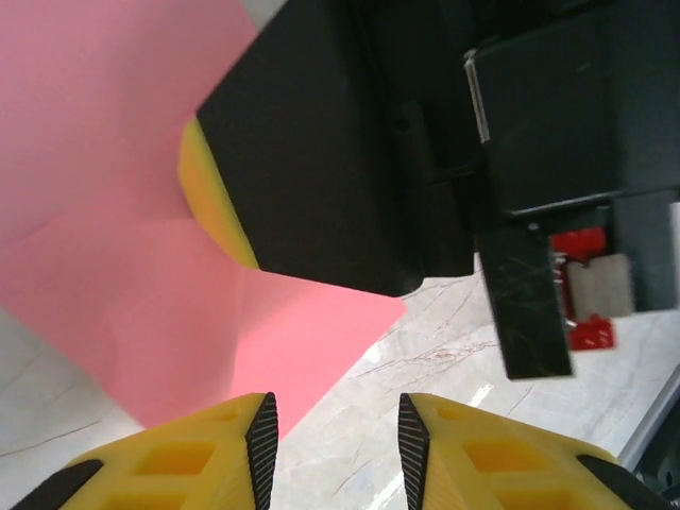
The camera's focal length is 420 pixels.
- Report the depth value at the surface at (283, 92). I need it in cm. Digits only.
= 7.4
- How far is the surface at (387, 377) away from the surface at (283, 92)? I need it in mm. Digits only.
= 119
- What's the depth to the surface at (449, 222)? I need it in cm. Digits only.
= 7.9
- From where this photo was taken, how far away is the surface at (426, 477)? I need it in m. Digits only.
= 0.070
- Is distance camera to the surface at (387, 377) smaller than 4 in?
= no
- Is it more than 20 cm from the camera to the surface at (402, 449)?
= no
